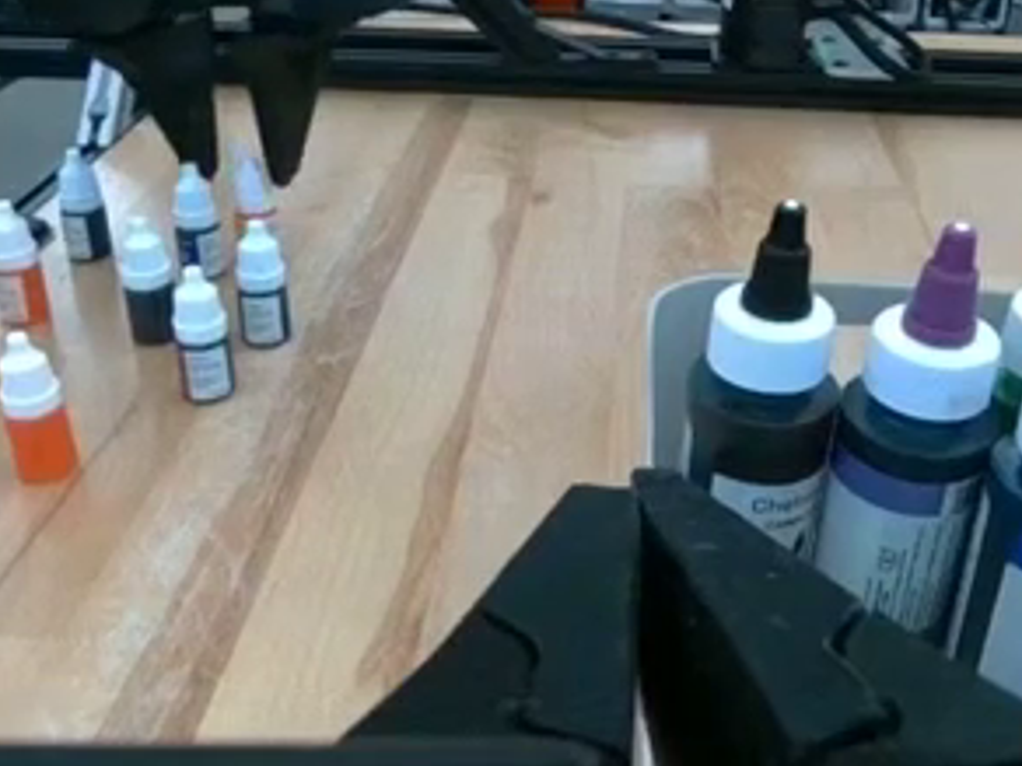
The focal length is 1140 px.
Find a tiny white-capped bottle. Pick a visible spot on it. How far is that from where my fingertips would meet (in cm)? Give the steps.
Where the fingertips would meet: at (630, 509), depth ≈ 10.9 cm
Tiny white-capped bottle: at (260, 274), depth ≈ 41.4 cm
Forward = object depth − fingertip depth = 41.4 − 10.9 = 30.5 cm
Right of the fingertips ≈ -10.6 cm
Down from the fingertips ≈ -3.4 cm
Total distance = √(forward² + right² + down²) = √(30.5² + (-10.6)² + (-3.4)²) = 32.5 cm
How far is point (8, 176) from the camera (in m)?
2.75
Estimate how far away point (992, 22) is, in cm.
217.9
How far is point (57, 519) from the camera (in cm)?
34.0
